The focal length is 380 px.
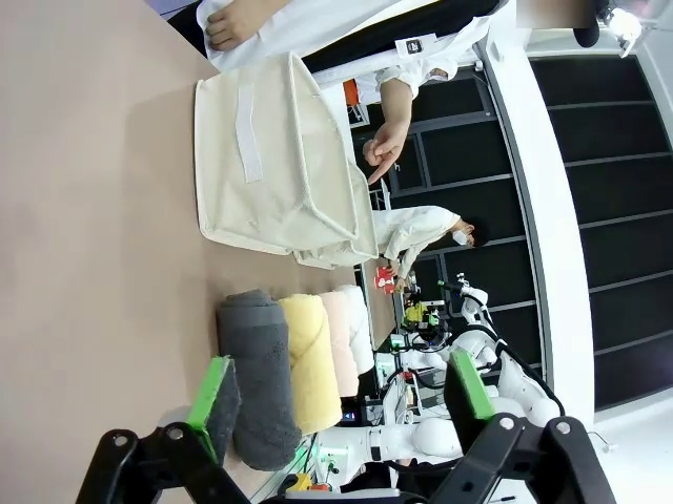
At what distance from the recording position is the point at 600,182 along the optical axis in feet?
12.268

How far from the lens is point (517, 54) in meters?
4.002

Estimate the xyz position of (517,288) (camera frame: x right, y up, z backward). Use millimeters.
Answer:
(2267, -375, -4342)

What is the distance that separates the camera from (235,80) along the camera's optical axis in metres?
0.439

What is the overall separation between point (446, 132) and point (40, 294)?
15.757ft

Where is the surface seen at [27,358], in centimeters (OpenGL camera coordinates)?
(-19.9, -6.5, -18.2)

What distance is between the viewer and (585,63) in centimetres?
376.0

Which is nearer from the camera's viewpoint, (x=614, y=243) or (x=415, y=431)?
(x=415, y=431)

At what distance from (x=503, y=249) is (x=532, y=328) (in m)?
1.059

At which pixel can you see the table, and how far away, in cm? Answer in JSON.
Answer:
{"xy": [83, 209], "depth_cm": 25.4}

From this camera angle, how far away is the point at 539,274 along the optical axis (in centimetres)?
407.2

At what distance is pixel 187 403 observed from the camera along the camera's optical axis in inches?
13.35

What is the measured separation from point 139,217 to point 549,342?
4638 mm

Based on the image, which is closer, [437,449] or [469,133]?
[437,449]

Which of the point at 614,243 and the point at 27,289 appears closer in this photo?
the point at 27,289

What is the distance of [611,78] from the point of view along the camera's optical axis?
364.9cm

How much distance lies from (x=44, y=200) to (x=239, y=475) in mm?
361

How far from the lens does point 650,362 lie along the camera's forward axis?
3455mm
